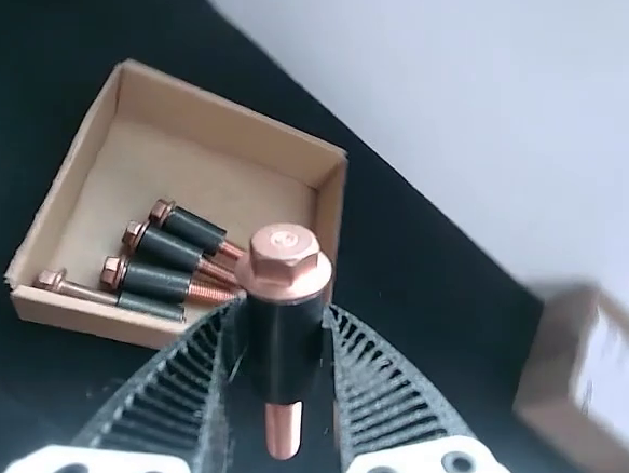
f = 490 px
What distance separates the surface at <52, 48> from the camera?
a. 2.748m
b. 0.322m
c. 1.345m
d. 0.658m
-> b
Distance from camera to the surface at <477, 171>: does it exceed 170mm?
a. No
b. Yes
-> b
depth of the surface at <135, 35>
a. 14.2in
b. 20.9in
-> a
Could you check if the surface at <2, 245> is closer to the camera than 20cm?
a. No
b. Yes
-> a
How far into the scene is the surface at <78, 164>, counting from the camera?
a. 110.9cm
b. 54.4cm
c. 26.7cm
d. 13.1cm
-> c
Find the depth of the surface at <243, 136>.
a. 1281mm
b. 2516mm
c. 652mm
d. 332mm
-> d
